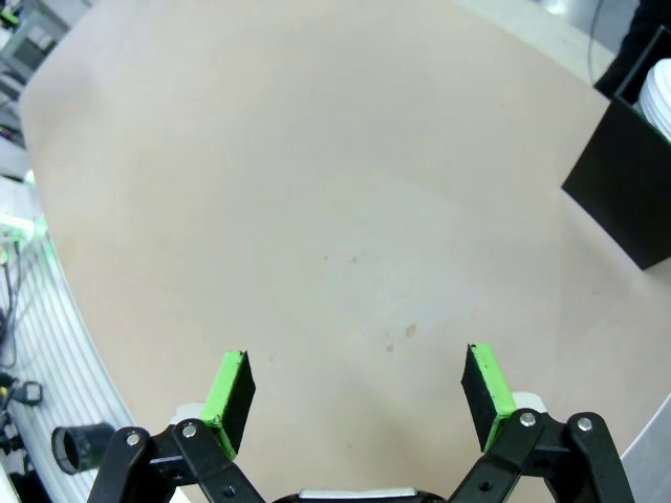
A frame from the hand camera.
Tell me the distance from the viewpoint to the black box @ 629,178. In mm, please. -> That's 208 mm.
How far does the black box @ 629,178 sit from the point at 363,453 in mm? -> Somewhere around 301 mm.
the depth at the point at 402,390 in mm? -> It's 300 mm away.
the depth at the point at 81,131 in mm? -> That's 497 mm.
